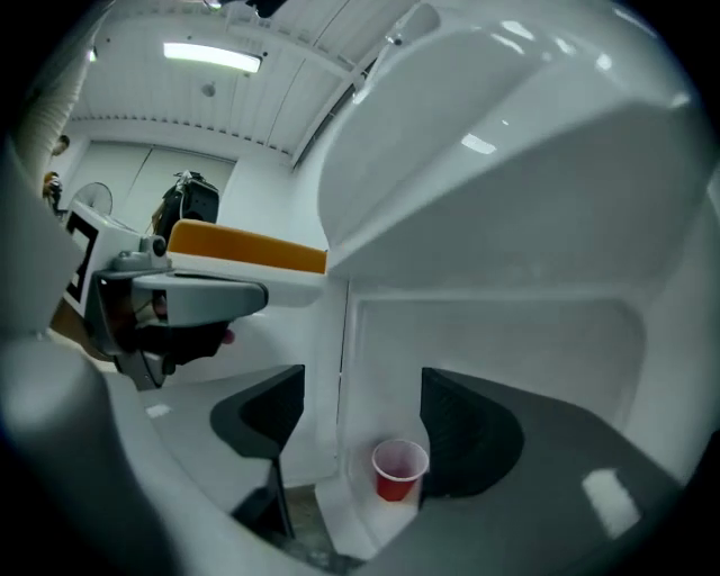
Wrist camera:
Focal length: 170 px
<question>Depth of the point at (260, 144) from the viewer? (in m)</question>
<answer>2.24 metres</answer>
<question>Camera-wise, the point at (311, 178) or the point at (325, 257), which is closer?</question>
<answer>the point at (325, 257)</answer>
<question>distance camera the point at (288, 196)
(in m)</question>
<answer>2.59 metres</answer>
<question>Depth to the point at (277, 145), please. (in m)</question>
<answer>2.33 metres</answer>
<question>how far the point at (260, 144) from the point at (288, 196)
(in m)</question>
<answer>1.18 metres</answer>
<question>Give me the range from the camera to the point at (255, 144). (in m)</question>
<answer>2.20 metres</answer>
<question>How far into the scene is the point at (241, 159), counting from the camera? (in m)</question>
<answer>2.12 metres</answer>
